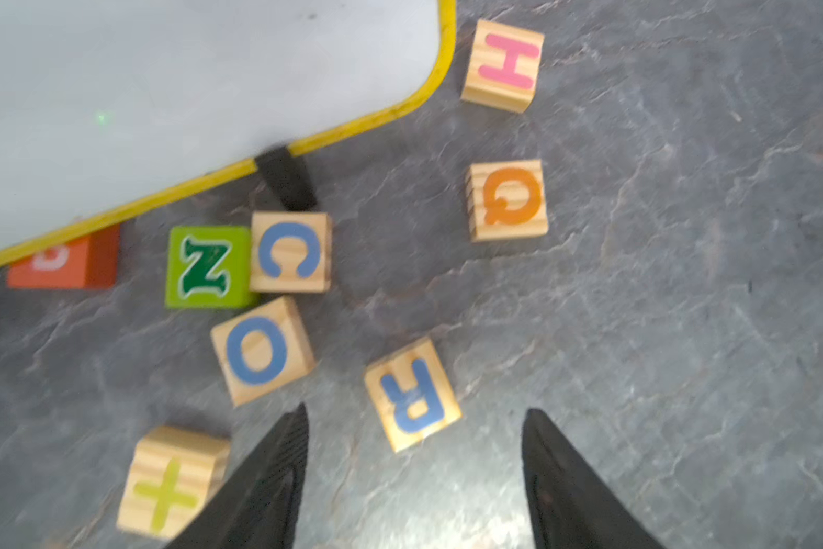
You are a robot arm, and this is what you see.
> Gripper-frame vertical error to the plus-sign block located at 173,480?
Down 1.9 inches
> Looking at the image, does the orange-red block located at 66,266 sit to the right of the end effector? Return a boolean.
False
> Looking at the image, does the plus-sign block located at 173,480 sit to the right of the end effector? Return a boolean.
False
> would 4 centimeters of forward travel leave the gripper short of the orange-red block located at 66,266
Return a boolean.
True
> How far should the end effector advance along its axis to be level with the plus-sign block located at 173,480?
0.6 inches
